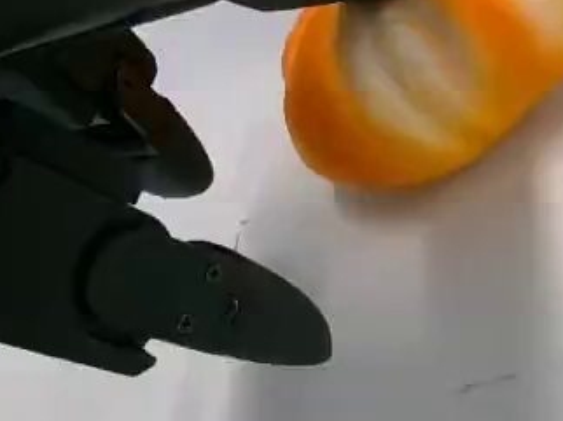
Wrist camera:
distance from camera to the surface at (404, 345) (mm): 173
foreground pick, the surface at (214, 393) vs the surface at (357, 13): surface at (357, 13)
the surface at (196, 334) camera depth (mm): 116
farther-by the surface at (278, 194) vs the surface at (324, 404) (mm): 61
3D distance between the surface at (404, 345) and the surface at (278, 194) (mm): 81
the surface at (130, 278) camera range (mm): 107
